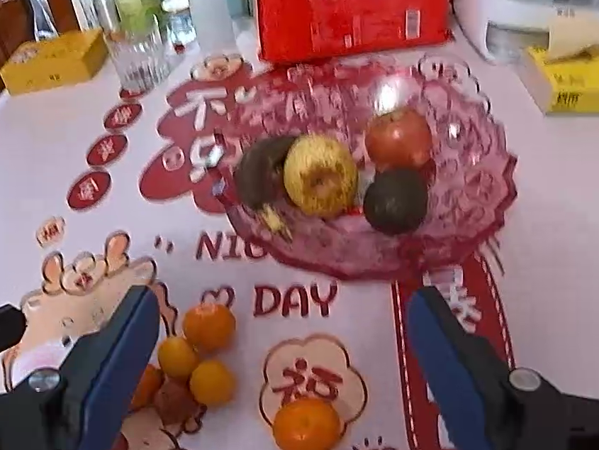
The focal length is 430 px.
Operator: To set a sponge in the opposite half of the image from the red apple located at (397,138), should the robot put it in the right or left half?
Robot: Left.
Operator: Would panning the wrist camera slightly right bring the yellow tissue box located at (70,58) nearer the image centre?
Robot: No.
